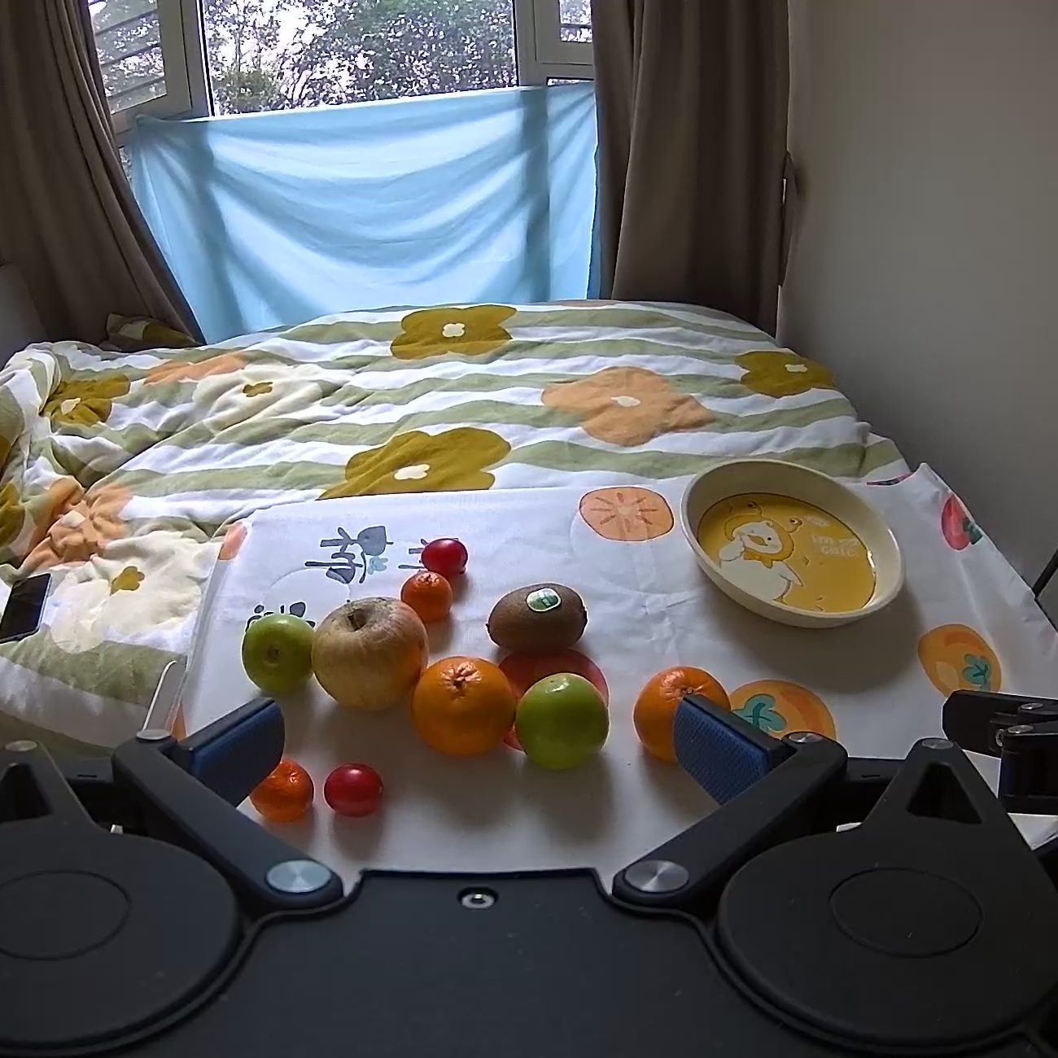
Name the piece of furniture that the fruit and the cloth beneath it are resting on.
A bed
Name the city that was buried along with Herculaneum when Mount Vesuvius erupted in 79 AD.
Pompeii
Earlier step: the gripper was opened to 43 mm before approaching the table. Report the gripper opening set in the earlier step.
43 mm
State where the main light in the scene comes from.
Daylight from the window
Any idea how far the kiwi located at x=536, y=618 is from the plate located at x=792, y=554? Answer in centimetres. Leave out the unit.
23.6
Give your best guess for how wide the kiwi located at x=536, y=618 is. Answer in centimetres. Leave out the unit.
4.6
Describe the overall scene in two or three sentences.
An assortment of fruit and a round dish with a cartoon animal design sit on a white cloth spread over a bed with floral, striped bedding. A black two-fingered gripper is in the foreground. Behind the bed, a light blue cloth covers the lower part of a window framed by brown curtains.
